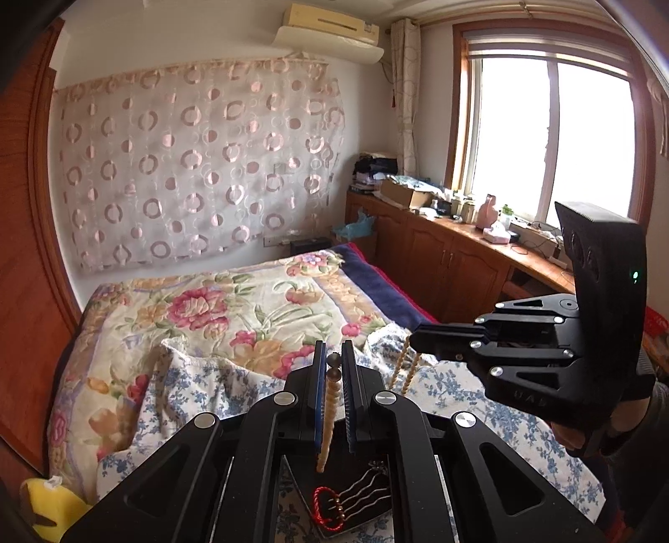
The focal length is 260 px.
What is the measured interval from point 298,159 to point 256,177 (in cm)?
34.9

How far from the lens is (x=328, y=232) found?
2209 mm

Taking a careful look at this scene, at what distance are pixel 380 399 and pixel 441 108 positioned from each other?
2.191 metres

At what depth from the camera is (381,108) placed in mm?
1898

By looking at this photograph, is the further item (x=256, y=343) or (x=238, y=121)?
(x=238, y=121)

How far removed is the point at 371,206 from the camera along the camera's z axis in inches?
76.81

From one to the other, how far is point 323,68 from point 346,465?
7.526 feet

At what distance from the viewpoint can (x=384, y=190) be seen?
1820 mm

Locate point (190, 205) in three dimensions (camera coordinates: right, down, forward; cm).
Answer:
(-103.9, -57.1, 158.4)

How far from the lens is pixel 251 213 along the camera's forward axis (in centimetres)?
186.2

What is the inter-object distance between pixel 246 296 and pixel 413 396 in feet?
2.882

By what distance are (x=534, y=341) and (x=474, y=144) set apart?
1.992 metres

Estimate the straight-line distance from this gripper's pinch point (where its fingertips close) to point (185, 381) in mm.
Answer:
661

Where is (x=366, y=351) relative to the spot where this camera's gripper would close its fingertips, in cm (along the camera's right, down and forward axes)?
(10.2, 18.1, 67.0)

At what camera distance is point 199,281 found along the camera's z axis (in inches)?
44.04

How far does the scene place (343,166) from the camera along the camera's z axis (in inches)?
80.23

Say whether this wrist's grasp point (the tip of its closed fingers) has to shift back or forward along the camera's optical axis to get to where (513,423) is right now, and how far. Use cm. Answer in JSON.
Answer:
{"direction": "forward", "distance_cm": 17.2}

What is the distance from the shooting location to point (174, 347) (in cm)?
72.1

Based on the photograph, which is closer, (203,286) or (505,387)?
(505,387)

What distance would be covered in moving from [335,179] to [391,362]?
1.716 m

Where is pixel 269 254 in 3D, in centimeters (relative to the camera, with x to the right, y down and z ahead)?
(-54.2, -25.4, 210.1)

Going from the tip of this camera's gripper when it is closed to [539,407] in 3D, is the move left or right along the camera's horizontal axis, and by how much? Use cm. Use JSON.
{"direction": "right", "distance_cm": 10.4}

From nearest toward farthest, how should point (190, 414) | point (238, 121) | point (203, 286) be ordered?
point (190, 414)
point (203, 286)
point (238, 121)

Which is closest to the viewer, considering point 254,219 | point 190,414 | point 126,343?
point 190,414

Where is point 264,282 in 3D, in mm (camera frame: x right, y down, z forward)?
(-328, -9, 1175)

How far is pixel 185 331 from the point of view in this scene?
842mm

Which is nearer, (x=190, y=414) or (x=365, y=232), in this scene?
(x=190, y=414)
